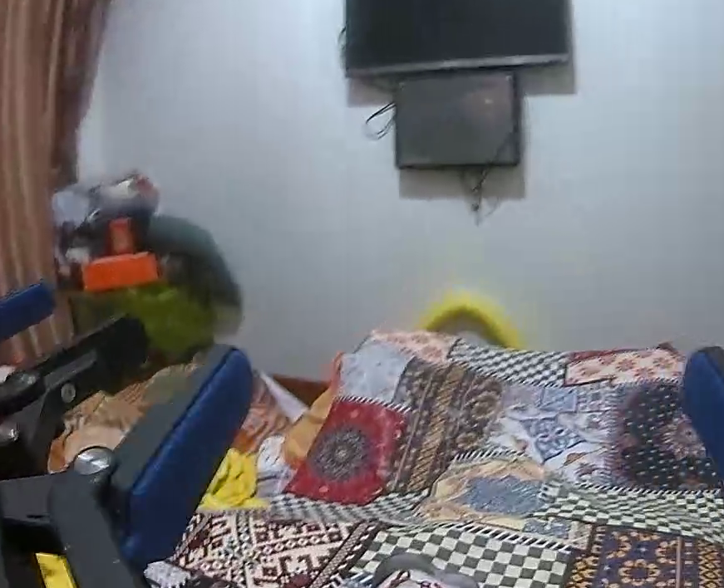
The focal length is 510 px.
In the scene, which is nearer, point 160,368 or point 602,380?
point 602,380

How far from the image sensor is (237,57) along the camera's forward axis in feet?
5.870

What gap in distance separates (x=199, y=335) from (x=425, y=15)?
1.428 m

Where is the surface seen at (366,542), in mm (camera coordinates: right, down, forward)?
(-6, 274, 520)

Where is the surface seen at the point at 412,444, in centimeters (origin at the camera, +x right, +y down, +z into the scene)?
(7.6, 25.1, 82.6)

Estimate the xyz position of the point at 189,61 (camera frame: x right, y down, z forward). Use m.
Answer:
(-0.751, -0.911, 1.880)

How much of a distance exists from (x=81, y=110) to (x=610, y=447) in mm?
2409

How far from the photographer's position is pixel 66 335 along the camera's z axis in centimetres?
182.1

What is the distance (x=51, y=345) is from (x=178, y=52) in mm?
1287

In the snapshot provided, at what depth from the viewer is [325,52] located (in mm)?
1650

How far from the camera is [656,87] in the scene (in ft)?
4.138

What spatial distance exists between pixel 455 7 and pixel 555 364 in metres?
1.100

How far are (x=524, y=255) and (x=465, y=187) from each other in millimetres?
290

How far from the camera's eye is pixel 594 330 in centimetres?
153.5

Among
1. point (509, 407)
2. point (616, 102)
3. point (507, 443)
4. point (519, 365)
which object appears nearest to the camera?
point (507, 443)

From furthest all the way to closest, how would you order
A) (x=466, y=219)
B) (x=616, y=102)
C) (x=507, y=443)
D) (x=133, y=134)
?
(x=133, y=134), (x=466, y=219), (x=616, y=102), (x=507, y=443)

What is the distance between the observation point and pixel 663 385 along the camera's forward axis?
0.792 metres

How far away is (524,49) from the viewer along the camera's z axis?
1.333 metres

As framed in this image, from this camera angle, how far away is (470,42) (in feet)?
4.550

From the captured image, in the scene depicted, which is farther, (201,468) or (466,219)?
(466,219)

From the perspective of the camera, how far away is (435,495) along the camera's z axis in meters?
0.694

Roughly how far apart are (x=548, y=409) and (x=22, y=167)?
1.989 m

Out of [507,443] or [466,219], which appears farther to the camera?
[466,219]
